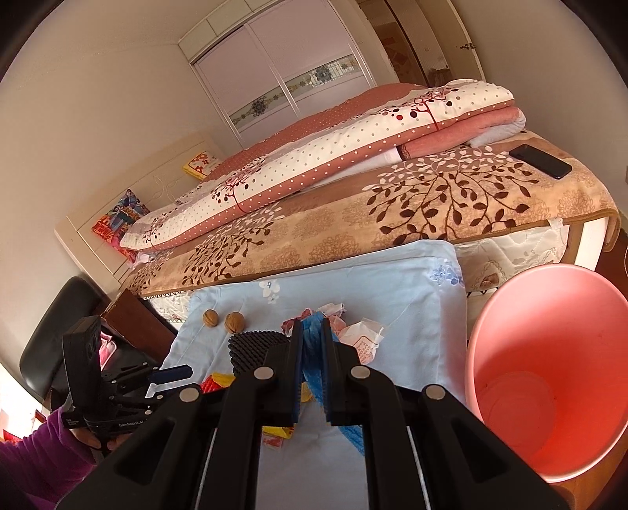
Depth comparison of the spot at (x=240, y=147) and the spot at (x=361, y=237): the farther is the spot at (x=240, y=147).
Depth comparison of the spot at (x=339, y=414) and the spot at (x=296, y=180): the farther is the spot at (x=296, y=180).
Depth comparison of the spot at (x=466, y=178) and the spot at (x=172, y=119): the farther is the spot at (x=172, y=119).
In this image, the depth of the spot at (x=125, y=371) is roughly 221 mm.
